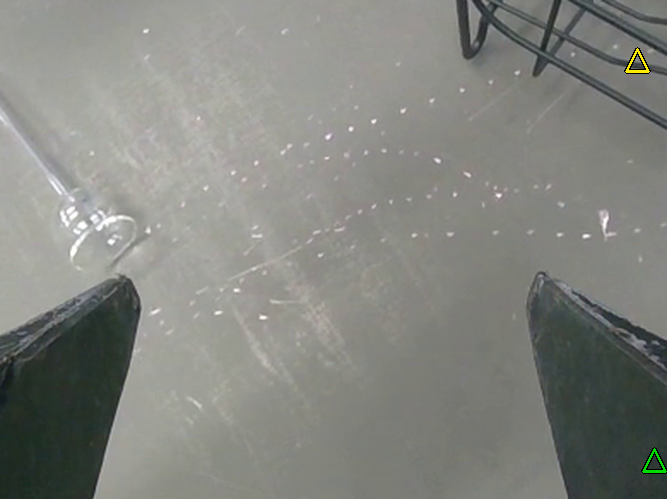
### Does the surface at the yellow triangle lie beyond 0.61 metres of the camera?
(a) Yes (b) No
b

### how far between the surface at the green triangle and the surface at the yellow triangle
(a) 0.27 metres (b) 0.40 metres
a

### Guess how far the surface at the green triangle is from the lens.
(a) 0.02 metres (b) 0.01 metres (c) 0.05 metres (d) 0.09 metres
d

